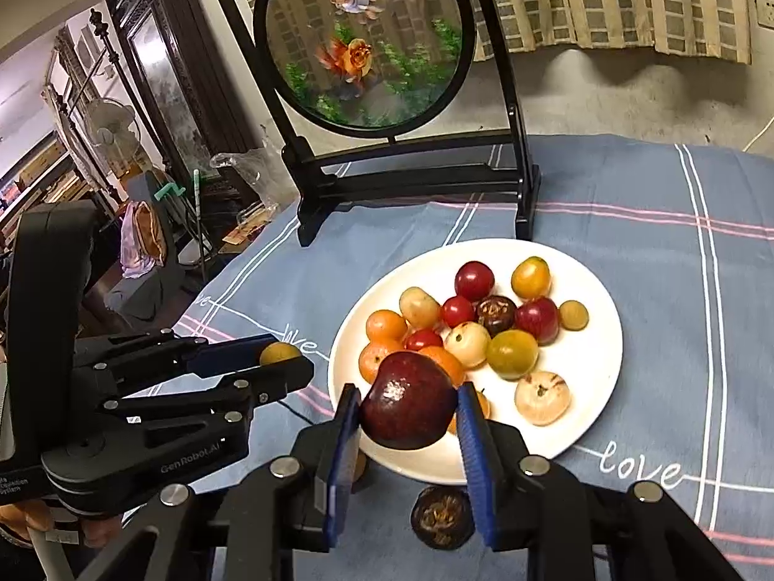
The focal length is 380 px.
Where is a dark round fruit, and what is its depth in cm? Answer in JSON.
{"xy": [443, 517], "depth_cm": 22.6}
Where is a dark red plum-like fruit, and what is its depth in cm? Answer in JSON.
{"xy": [409, 401], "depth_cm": 10.8}
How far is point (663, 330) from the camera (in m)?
0.280
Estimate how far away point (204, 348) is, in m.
0.186
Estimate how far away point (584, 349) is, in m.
0.293
